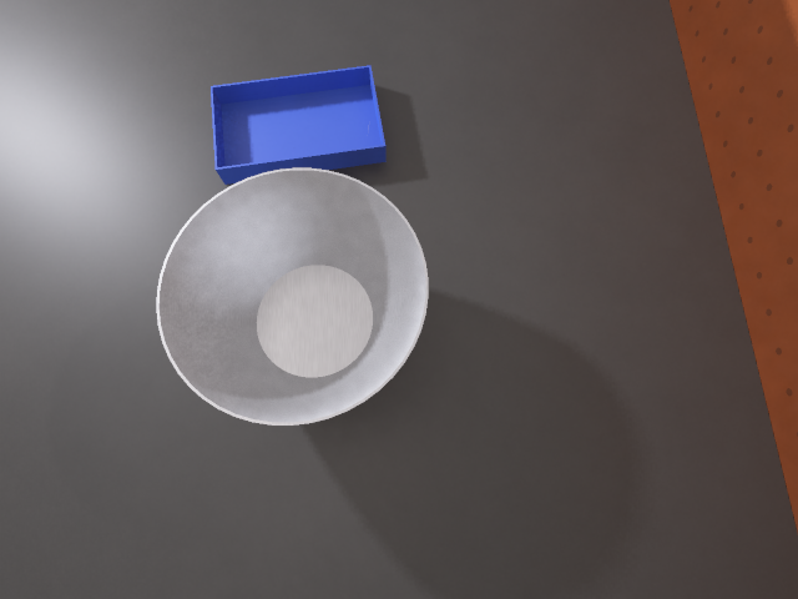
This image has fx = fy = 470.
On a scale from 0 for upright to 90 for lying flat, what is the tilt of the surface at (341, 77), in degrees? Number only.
1

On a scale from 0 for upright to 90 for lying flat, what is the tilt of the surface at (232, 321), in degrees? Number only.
31

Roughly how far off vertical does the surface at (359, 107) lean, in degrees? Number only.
90

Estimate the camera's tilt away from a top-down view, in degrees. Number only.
17

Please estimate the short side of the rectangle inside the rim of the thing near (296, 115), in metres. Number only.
0.07

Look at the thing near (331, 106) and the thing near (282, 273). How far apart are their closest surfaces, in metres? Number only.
0.06

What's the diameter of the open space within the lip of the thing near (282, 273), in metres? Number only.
0.14

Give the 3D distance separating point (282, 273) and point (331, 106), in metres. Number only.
0.14

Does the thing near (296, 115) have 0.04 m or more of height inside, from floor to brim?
no

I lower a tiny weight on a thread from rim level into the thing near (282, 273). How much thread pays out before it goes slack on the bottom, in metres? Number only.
0.07

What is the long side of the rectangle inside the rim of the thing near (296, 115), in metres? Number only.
0.12

